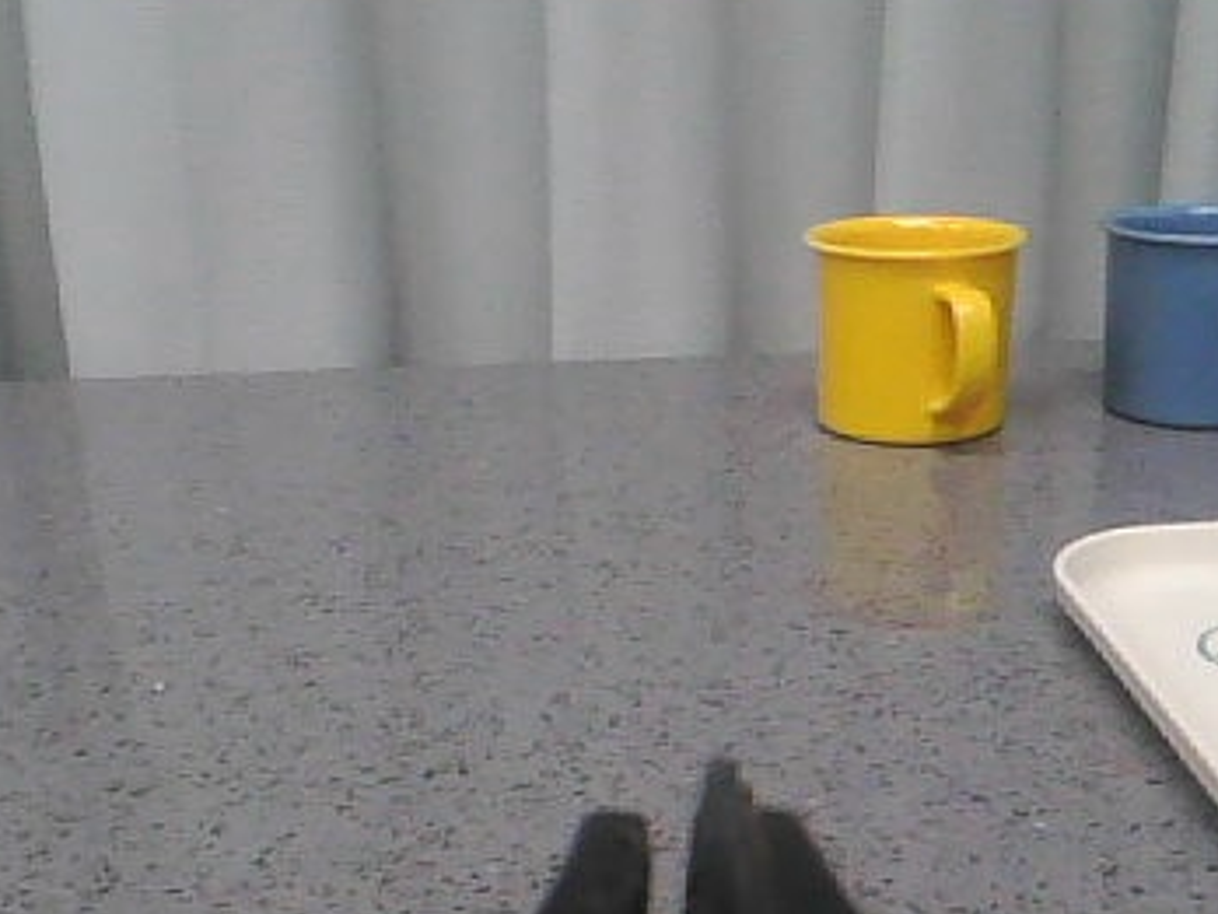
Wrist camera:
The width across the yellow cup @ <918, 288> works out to 0.067 metres.
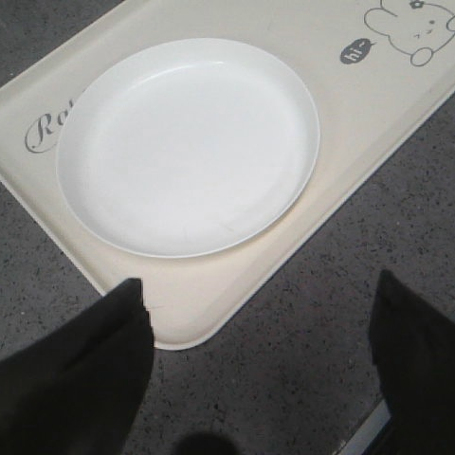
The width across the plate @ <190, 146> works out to 0.187 metres.
